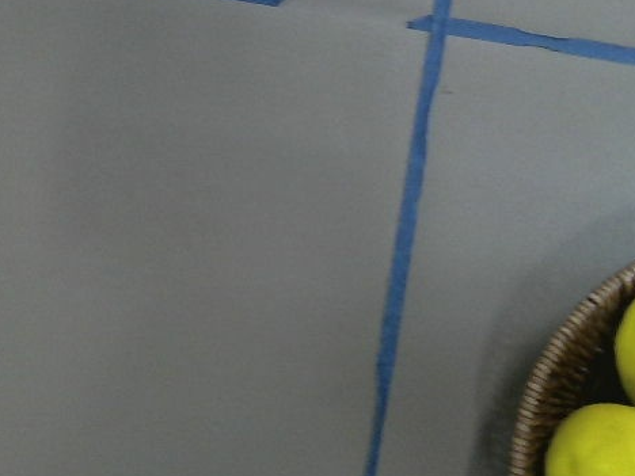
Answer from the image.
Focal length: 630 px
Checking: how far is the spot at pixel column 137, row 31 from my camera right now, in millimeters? 342 mm
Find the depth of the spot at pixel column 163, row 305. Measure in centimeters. 33.5 cm
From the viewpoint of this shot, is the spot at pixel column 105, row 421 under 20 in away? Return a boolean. true
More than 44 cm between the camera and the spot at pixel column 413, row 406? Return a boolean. false
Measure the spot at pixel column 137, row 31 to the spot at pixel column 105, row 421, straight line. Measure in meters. 0.212 m
